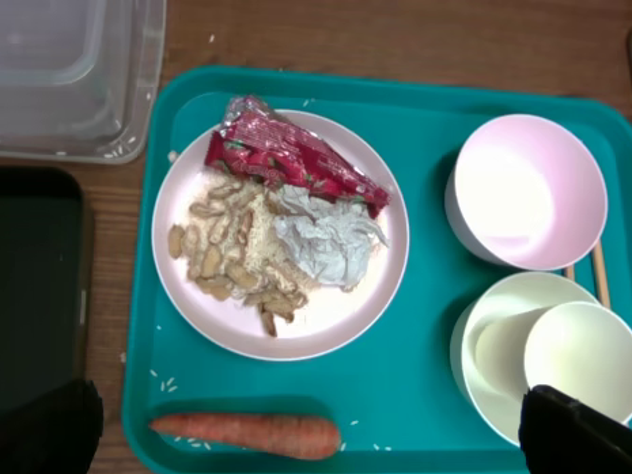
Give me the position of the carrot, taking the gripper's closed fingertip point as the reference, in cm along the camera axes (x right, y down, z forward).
[-0.7, 9.3, 19.6]
